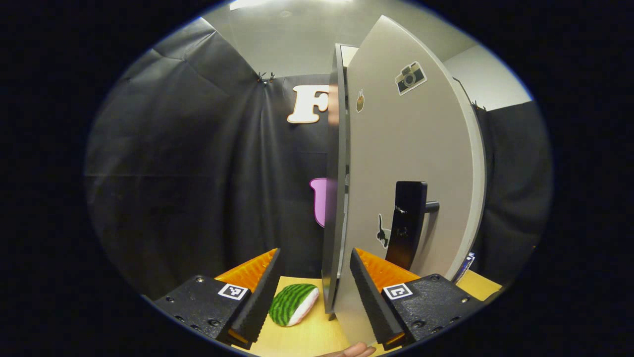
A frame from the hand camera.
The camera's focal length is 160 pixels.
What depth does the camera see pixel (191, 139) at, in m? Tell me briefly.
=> Pixel (191, 139) lies at roughly 0.336 m from the camera.
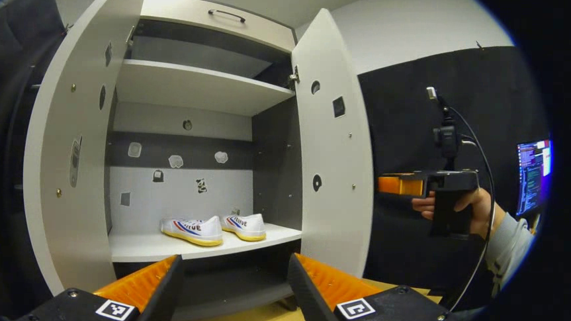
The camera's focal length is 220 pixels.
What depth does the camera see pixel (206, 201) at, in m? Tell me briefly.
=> Pixel (206, 201) lies at roughly 0.651 m from the camera.
